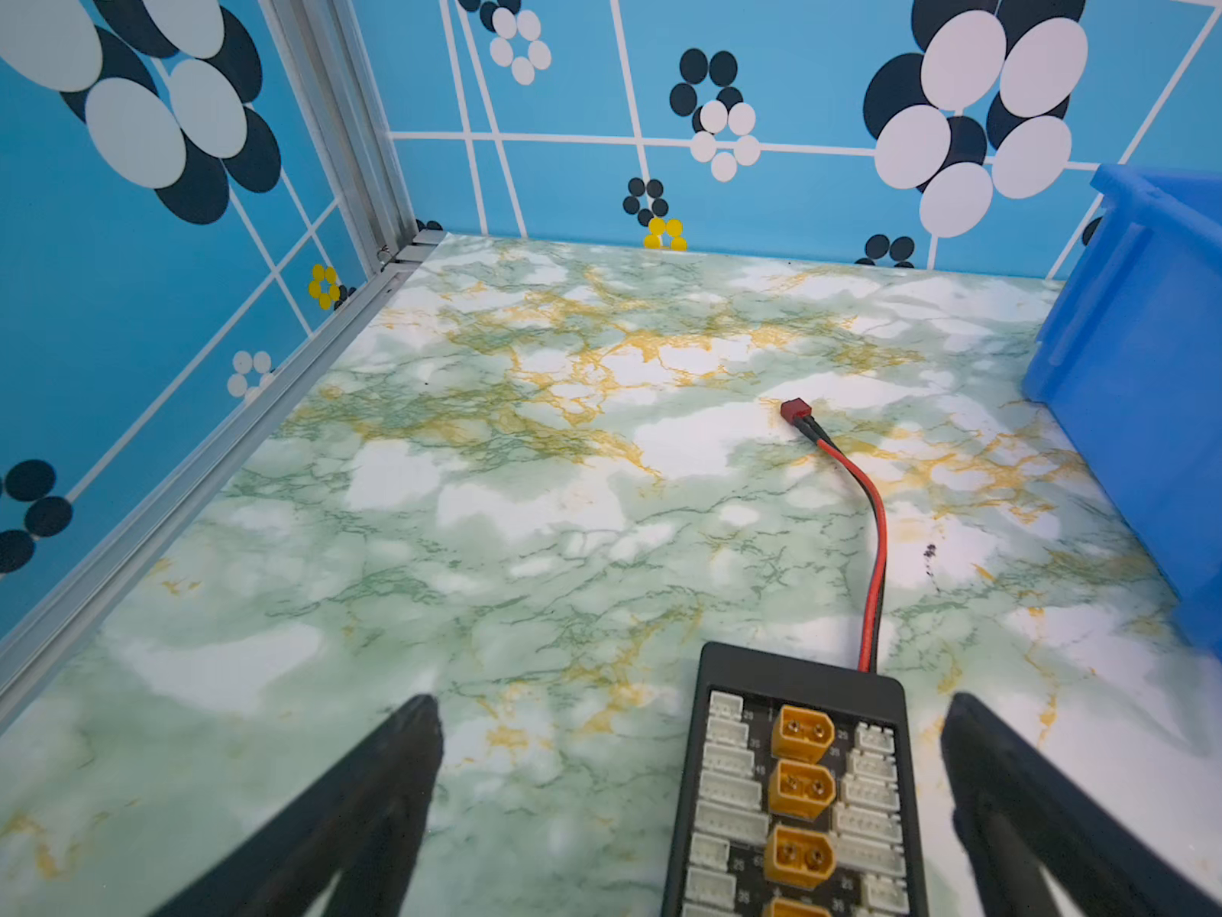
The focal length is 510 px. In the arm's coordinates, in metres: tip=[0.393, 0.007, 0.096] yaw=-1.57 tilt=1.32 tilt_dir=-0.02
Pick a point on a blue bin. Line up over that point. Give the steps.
Blue bin: at (1209, 371)
Where the gripper would land: (660, 852)
Gap right in the image: about 0.213 m
Gap up in the image: about 0.129 m
Image right, in the arm's axes = (cos(yaw), sin(yaw)) = (cos(-1.57), sin(-1.57)) = (0.001, -1.000)
Image up, in the arm's axes = (-sin(yaw), cos(yaw)) = (1.000, 0.001)
Move = gap right * image right + gap up * image up = 0.213 * (0.001, -1.000) + 0.129 * (1.000, 0.001) = (0.129, -0.213) m
New position = tip + move = (0.393, 0.007) + (0.129, -0.213) = (0.522, -0.206) m
Length of the move = sqrt(0.129^2 + (-0.213)^2) = 0.249 m
Lined up before moving (within 0.02 m)? 0.249 >= 0.02, so no
